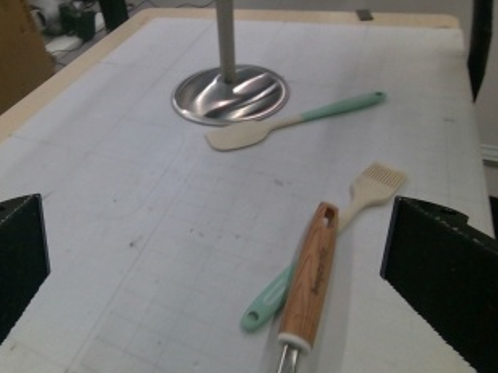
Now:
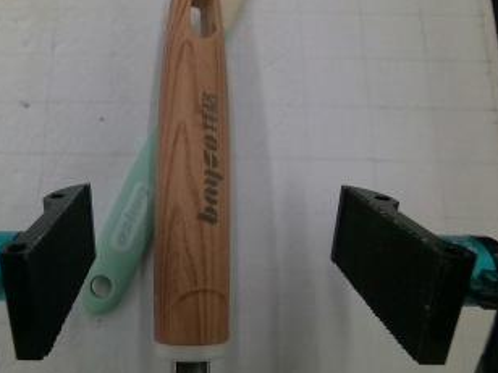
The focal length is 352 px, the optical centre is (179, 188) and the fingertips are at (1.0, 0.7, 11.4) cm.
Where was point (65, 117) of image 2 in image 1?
[253, 246]
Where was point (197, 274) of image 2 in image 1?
[304, 310]
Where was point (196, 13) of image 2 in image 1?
[326, 220]
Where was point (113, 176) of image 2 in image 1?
[270, 275]
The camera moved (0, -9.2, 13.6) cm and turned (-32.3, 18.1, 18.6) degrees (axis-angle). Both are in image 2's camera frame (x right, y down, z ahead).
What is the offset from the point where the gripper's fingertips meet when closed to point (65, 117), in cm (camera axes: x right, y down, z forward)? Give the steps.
Match in image 1: (253, 246)
Lens distortion: small
Corrected for the turn = (253, 246) rotated by (32.3, -18.1, -18.6) degrees = (122, 32)
Disparity in y = 32 - 117 = -85 px
Pixels from centre = 32 - 188 = -156 px
Depth = (focal length · move down - pixels from centre · move ahead) / disparity = (352 · (-9.2) - (-156) · 13.6) / (-85) = (-3238.4 - (-2121.6)) / (-85) = -1116.8 / (-85) = 13.1 cm
Right of the camera = (x - centre x) · depth / focal length = (65 - 179) · 13.1 / 352 = -4.2 cm
Down from the camera = (y - centre y) · depth / focal length = (117 - 188) · 13.1 / 352 = -2.6 cm
Offset = (right, down, depth) - fingertips = (-4.2, -2.6, 13.1) - (1.0, 0.7, 11.4) = (-5.2, -3.3, 1.7) cm
Would closing now pinch that exact spot? no
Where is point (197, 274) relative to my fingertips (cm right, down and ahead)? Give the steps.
Match in image 1: (304, 310)
Lens distortion: small
Corrected for the turn = (304, 310) rotated by (32.3, -18.1, -18.6) degrees = (185, 80)
Disparity in y = 80 - 274 = -194 px
Pixels from centre = 80 - 188 = -108 px
Depth = (focal length · move down - pixels from centre · move ahead) / disparity = (352 · (-9.2) - (-108) · 13.6) / (-194) = (-3238.4 - (-1468.8)) / (-194) = -1769.6 / (-194) = 9.1 cm
Right of the camera = (x - centre x) · depth / focal length = (197 - 179) · 9.1 / 352 = 0.5 cm
Down from the camera = (y - centre y) · depth / focal length = (274 - 188) · 9.1 / 352 = 2.2 cm
Offset = (right, down, depth) - fingertips = (0.5, 2.2, 9.1) - (1.0, 0.7, 11.4) = (-0.5, 1.5, -2.3) cm
Would closing now pinch that exact spot? maybe
